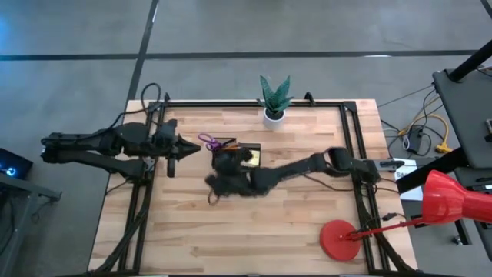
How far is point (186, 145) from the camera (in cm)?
74.9
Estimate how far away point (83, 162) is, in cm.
82.2
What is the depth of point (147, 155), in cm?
70.4
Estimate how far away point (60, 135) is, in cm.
71.0
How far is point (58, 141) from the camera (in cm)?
70.1
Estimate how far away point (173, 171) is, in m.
0.67
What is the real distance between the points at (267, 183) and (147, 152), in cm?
35.4
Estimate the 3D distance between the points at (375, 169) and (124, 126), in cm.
84.8
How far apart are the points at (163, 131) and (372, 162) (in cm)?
74.7
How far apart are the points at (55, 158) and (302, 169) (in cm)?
74.3
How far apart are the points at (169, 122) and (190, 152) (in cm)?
11.5
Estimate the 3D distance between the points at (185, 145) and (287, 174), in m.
0.32
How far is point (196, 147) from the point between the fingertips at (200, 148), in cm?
1.5
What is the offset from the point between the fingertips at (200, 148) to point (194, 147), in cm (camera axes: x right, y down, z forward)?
-1.4, -0.3, -1.3
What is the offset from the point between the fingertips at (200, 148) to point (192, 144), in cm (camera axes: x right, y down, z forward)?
-2.2, -1.2, -0.9
